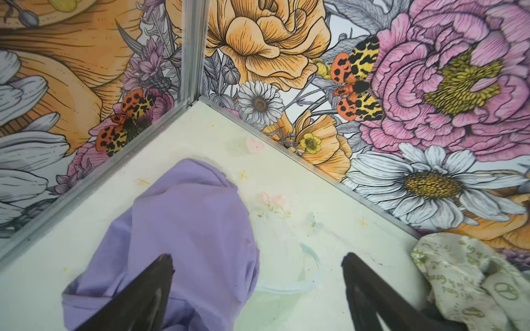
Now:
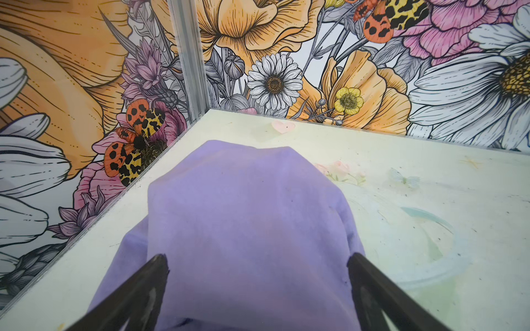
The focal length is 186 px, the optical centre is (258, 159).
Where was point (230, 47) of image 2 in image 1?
[231, 57]
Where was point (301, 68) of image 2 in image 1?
[285, 104]
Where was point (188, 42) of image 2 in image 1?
[194, 35]
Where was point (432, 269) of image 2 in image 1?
[294, 286]
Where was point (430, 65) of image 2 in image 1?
[370, 149]
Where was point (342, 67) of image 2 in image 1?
[314, 120]
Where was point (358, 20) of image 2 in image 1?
[336, 96]
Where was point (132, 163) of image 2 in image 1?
[118, 140]
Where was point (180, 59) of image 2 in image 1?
[181, 49]
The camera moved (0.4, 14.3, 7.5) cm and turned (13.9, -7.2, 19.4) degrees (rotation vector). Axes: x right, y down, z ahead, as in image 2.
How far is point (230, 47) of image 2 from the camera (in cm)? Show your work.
In image 1: (231, 57)
Lens distortion: small, but non-square pixels can throw off triangulation
Depth by eye ≈ 41.2 cm
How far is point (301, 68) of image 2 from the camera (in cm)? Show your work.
In image 1: (285, 104)
Lens distortion: small
Corrected for the turn = (285, 104) rotated by (-13.9, 7.2, -19.4) degrees = (295, 140)
Shift in y = 140 - 68 = 72 px
Pixels from centre = 140 - 159 = -19 px
Depth = (focal length * move down - pixels from centre * move ahead) / shift = (186 * 14.3 - (-19) * 7.5) / 72 = (2659.8 - (-142.5)) / 72 = 2802.3 / 72 = 38.9 cm
